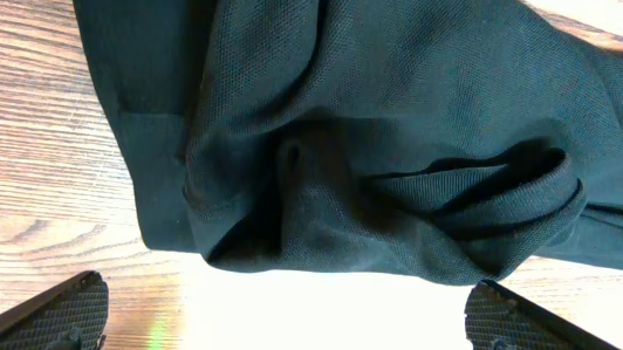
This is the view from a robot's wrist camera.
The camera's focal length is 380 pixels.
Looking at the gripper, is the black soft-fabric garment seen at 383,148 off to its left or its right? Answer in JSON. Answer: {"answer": "right"}
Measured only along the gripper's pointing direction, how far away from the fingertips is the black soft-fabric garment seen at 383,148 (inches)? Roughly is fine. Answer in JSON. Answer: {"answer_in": 3}
